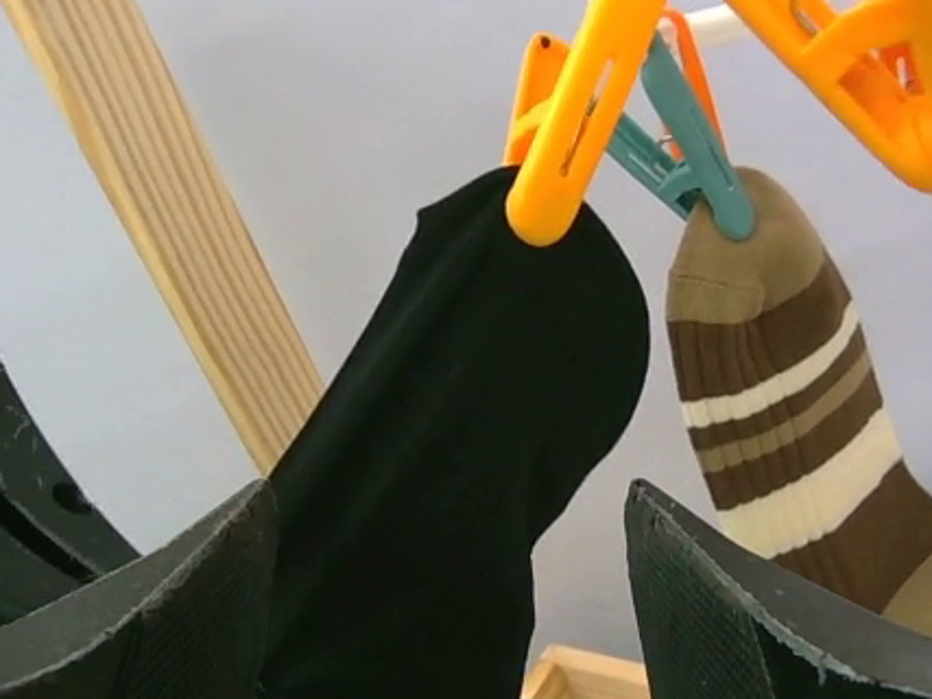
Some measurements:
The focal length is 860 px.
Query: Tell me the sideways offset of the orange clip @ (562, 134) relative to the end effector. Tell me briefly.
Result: Looks like 21 mm to the right.
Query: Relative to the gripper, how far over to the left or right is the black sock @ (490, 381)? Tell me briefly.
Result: Approximately 8 mm to the right.
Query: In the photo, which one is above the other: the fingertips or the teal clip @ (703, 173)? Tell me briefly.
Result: The teal clip @ (703, 173) appears above the fingertips in the photo.
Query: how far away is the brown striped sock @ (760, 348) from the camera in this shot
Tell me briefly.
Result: It's 246 mm away.
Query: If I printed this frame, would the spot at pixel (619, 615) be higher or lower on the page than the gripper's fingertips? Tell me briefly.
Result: The spot at pixel (619, 615) is lower in the frame.
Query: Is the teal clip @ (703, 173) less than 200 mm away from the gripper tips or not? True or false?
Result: True
